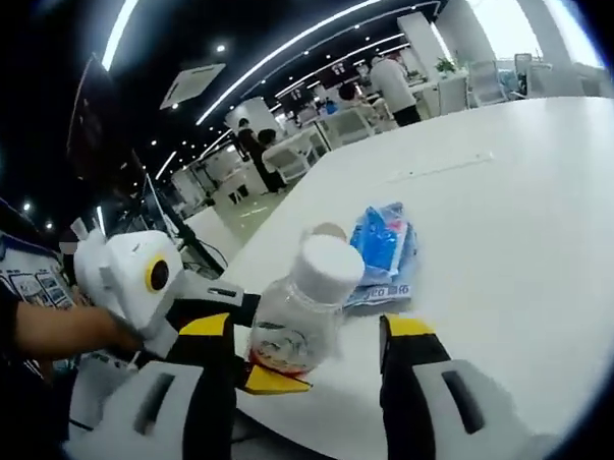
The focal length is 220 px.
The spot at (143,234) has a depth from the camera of 0.12 m.
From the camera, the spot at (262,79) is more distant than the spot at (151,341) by 4.39 m.
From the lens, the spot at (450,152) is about 0.48 m away.
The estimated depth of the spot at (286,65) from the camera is 4.34 m.
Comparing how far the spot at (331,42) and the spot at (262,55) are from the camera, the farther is the spot at (331,42).
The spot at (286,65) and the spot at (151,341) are 6.05 m apart.
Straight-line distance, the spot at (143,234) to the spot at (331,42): 5.99 m.
